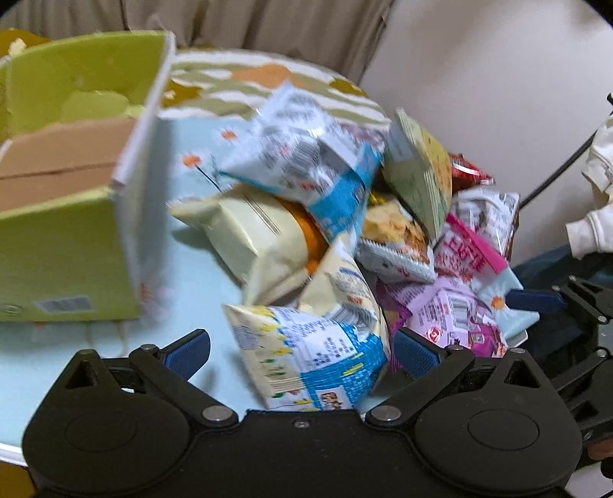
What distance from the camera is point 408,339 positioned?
0.391 feet

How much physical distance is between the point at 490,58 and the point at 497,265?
3.044 ft

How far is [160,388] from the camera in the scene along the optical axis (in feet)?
0.226

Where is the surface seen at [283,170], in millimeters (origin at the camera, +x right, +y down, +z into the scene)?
(-12, -65, 187)

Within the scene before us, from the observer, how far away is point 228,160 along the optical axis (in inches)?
7.37

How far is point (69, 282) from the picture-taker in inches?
4.73

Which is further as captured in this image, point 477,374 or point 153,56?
point 153,56

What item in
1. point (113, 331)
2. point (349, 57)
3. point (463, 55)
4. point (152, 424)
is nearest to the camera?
point (152, 424)

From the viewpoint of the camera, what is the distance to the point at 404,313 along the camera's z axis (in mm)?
200

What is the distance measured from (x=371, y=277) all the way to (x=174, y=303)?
16.8 cm

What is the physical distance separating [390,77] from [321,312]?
53.73 inches

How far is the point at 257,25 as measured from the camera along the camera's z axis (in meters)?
1.002

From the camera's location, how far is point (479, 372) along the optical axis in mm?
80

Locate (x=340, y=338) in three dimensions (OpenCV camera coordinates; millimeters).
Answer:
(21, 39, 150)

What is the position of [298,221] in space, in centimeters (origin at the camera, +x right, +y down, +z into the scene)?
(-0.2, -3.3, 21.3)

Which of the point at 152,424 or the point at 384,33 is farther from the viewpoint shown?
the point at 384,33

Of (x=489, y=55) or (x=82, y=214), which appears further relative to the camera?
(x=489, y=55)

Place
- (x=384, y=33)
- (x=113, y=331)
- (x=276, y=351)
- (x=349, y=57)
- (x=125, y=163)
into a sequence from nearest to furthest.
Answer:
(x=125, y=163)
(x=276, y=351)
(x=113, y=331)
(x=384, y=33)
(x=349, y=57)

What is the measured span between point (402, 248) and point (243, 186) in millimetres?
136

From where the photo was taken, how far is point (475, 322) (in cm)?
17.7

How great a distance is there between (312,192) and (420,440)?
17.3 cm

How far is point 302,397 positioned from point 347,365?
3.3 cm

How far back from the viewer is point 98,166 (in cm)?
23.5
